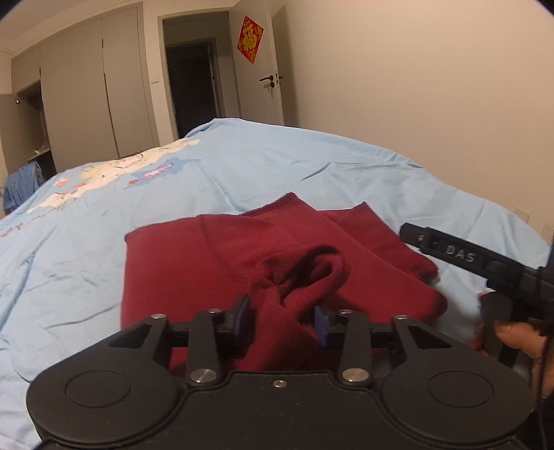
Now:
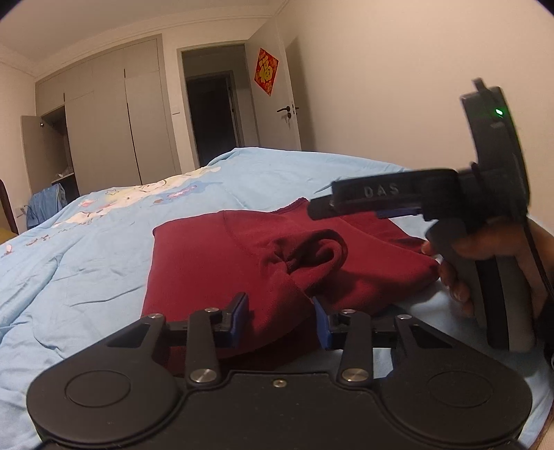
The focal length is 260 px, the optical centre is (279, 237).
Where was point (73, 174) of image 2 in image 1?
[49, 150]
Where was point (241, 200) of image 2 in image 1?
[221, 186]
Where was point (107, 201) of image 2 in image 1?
[82, 179]
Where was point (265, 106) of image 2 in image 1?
[247, 74]
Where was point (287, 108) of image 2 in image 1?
[271, 77]
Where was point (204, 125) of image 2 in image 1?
[184, 93]
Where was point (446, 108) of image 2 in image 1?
[439, 88]
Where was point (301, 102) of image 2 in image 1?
[286, 71]
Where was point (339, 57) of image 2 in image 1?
[328, 27]
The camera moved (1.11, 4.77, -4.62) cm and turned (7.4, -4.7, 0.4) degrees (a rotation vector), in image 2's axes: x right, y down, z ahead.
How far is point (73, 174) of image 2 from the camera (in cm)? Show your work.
In image 1: (49, 150)
Lens distortion: too large to triangulate
Depth by eye ≈ 226.5 cm
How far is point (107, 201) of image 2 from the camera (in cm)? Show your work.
In image 1: (82, 179)
Lens distortion: too large to triangulate
Depth by eye ≈ 124.6 cm
